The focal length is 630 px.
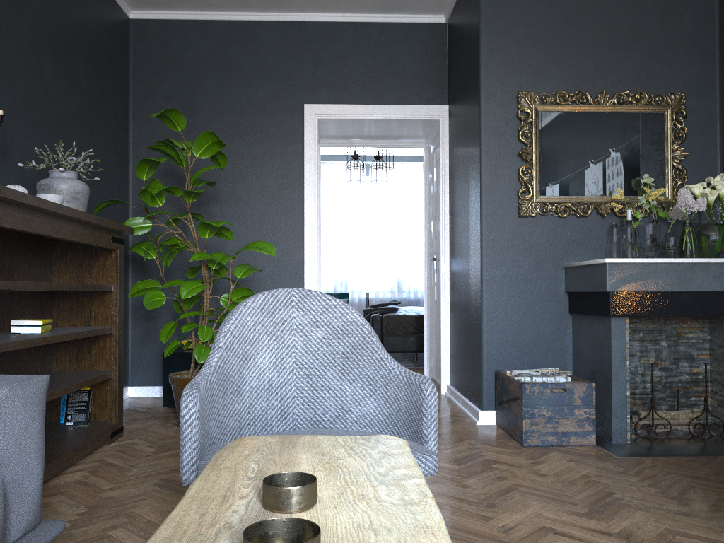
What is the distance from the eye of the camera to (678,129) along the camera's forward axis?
151 inches

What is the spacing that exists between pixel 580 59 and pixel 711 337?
188 cm

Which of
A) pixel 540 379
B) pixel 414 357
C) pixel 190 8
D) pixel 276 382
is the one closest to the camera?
pixel 276 382

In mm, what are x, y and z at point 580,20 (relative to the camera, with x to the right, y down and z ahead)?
(1354, -1613, 3879)

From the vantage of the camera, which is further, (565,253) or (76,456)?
(565,253)

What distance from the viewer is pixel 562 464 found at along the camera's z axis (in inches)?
114

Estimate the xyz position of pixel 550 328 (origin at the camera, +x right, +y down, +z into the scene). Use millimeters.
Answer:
(1153, 287, 3836)

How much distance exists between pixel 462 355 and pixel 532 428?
121cm

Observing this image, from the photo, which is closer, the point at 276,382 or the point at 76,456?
the point at 276,382

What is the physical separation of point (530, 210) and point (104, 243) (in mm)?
2435

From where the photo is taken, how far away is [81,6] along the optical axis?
13.1 feet

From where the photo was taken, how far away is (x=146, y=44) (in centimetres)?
491

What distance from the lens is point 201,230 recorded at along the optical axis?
149 inches

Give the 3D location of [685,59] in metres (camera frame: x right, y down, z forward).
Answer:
(2.01, -1.38, 3.90)

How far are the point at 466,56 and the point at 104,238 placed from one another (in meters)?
2.63

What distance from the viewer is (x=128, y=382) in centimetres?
485

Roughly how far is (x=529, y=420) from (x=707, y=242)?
1.50 m

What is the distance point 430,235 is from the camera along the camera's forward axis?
5.87m

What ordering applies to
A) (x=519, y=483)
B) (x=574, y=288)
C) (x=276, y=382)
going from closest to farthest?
(x=276, y=382)
(x=519, y=483)
(x=574, y=288)

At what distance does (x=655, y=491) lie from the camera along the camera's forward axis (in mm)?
2509

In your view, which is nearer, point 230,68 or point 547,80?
point 547,80

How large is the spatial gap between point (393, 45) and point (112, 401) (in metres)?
3.38

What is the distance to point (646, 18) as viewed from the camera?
389 cm
